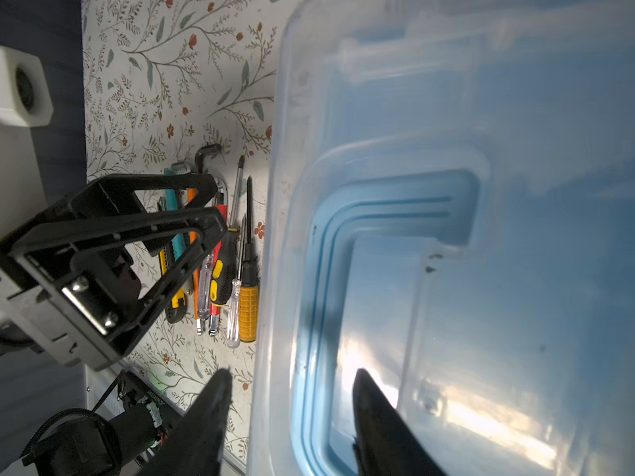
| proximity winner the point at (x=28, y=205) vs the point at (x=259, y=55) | The point at (x=28, y=205) |
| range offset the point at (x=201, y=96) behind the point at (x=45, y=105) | 17.4 cm |
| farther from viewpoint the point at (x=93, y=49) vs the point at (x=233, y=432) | The point at (x=93, y=49) |
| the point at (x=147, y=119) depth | 36.4 cm |
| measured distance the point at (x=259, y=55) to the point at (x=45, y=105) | 18.8 cm |
